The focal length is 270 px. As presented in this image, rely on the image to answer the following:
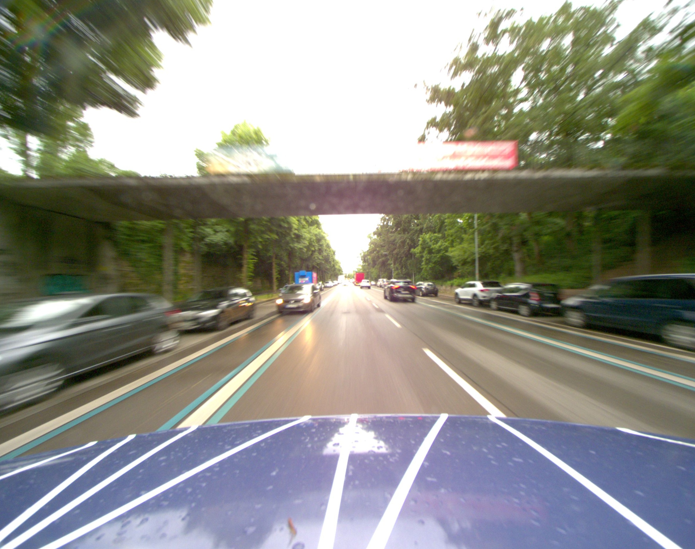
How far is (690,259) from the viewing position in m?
11.2

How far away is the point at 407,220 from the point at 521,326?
33084 mm

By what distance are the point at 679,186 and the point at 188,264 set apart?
2814cm

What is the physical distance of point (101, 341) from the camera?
4578mm

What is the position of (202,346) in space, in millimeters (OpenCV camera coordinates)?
(-3863, 1941, 7219)

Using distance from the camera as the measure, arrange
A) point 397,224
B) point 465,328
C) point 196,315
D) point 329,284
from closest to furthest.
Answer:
point 196,315 → point 465,328 → point 397,224 → point 329,284

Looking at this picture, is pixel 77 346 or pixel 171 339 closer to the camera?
pixel 77 346

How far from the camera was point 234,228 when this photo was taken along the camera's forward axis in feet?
59.0

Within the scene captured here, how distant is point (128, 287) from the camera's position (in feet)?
51.5

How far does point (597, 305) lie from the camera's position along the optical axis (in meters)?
7.70

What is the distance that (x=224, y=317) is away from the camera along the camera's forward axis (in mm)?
9182

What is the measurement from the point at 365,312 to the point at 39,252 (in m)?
13.6

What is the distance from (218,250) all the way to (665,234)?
99.7ft

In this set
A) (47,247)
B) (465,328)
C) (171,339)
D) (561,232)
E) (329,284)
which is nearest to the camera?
(171,339)

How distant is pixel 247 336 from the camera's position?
27.2 ft

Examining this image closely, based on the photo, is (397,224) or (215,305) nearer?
(215,305)

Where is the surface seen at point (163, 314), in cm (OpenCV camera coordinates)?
(-421, 93, 625)

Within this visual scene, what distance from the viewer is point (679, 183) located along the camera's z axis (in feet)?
31.2

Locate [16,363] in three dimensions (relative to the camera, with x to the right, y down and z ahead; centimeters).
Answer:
(-417, 113, 347)

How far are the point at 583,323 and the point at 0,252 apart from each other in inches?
793

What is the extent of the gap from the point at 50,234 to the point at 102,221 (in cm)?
189

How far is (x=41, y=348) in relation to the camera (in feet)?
12.4

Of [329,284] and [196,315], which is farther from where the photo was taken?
[329,284]
